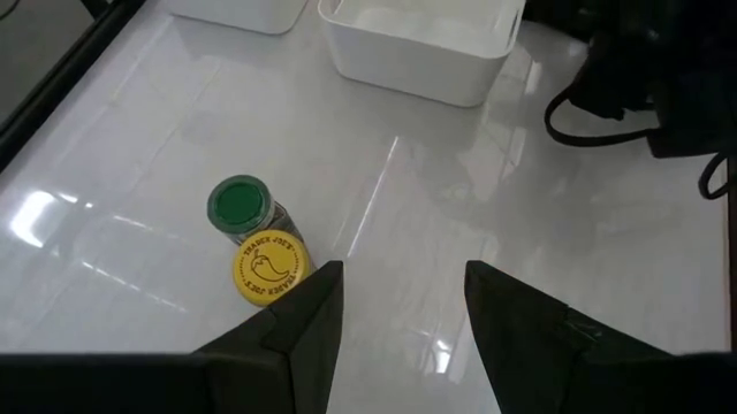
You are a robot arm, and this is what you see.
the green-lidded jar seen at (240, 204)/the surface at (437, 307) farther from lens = The surface at (437, 307)
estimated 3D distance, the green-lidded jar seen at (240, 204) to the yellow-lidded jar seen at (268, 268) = 5.2 cm
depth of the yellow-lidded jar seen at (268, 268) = 23.6 cm
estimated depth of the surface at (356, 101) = 42.0 cm
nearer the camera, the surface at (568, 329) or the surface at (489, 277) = The surface at (568, 329)
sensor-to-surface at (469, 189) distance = 37.5 cm
